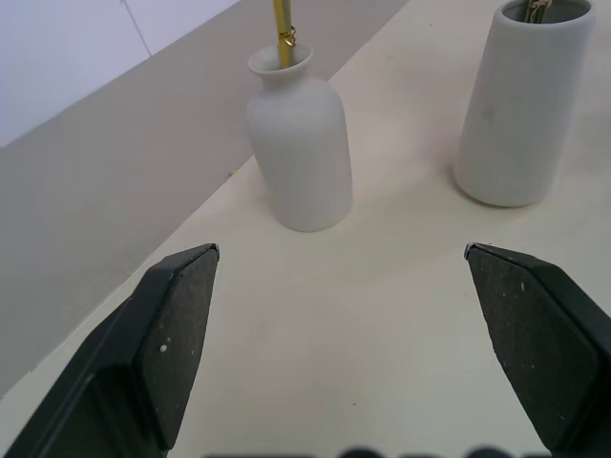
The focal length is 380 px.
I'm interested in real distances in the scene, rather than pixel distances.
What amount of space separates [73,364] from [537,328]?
3.24 inches

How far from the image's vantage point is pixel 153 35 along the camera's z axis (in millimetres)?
663

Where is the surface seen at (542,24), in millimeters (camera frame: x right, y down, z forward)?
(146, -127, 228)

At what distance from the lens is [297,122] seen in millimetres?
247

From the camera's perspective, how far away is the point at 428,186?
0.332 meters

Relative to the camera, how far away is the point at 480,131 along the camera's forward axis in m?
0.271

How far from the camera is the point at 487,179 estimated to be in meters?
0.289

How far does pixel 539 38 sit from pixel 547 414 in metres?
0.226

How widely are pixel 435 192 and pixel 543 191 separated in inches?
3.18

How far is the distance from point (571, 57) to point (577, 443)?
23.4cm

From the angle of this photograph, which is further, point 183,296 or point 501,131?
point 501,131

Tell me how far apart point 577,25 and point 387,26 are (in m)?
0.414

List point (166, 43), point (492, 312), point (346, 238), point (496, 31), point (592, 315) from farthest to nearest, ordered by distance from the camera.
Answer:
point (166, 43) → point (346, 238) → point (496, 31) → point (492, 312) → point (592, 315)

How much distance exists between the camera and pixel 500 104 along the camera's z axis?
0.250 m

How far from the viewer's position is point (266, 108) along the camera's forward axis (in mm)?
249

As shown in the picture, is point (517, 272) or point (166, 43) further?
point (166, 43)

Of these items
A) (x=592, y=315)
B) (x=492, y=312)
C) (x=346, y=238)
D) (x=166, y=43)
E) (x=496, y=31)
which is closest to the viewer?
(x=592, y=315)

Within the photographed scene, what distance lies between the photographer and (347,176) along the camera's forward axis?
0.304 meters

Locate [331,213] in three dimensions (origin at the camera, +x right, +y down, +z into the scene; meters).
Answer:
(0.022, -0.014, 0.313)

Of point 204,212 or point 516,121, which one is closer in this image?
point 516,121

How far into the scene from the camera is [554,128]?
0.814 ft

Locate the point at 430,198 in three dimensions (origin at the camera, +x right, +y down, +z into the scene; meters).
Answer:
(0.107, -0.027, 0.323)

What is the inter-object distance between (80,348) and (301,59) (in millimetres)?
226
